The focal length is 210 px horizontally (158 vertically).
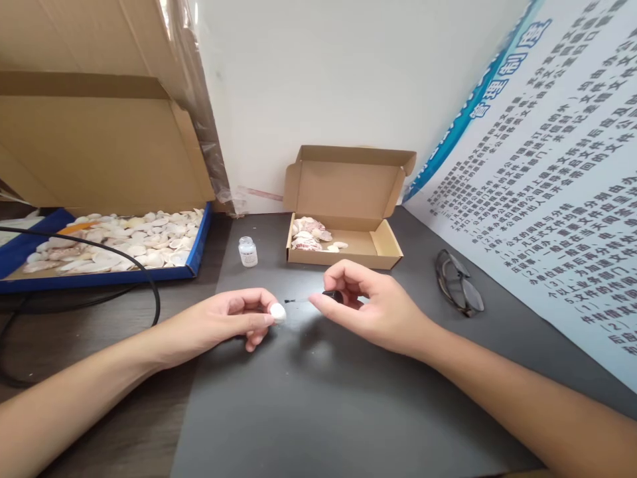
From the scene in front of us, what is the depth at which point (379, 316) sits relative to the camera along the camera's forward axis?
18.1cm

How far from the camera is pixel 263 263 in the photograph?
0.332 meters

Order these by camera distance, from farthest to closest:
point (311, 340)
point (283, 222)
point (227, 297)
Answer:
point (283, 222) > point (311, 340) > point (227, 297)

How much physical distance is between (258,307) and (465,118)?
503mm

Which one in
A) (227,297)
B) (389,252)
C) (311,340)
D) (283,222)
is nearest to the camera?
(227,297)

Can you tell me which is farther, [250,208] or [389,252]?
[250,208]

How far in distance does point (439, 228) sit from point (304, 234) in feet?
0.912

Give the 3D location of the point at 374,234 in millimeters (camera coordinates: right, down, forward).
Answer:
(107, -11, 420)

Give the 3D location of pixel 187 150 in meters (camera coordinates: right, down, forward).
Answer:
(-0.208, -0.186, 0.306)

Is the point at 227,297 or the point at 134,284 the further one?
the point at 134,284

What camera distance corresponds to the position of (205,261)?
1.027ft

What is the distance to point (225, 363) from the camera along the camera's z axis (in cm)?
20.6

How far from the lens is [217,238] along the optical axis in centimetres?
36.0

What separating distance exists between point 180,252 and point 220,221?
130 mm

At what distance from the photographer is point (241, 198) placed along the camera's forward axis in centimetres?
38.7

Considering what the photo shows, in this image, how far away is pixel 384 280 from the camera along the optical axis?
195 millimetres

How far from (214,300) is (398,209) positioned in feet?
1.625

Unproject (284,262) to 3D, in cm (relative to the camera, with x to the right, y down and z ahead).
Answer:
(-5.7, 5.2, 33.9)

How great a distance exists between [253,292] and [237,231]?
0.208m

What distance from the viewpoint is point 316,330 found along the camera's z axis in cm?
25.0

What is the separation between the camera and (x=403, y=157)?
1.062 feet

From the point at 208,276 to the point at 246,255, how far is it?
0.245 feet
